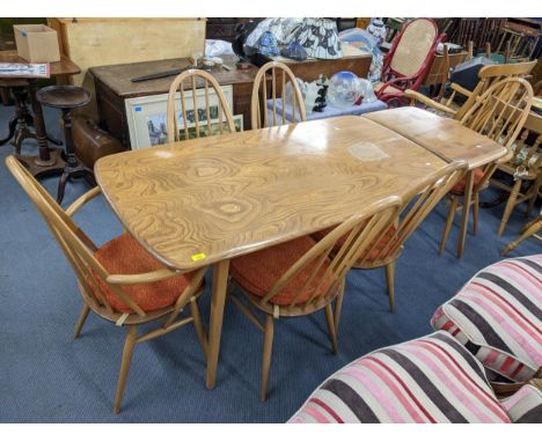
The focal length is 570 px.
longest dimension the wooden cabinet seen at 125,89
A rough figure will do. 95 centimetres
narrower than 62 centimetres, the cardboard box? Yes or no? Yes
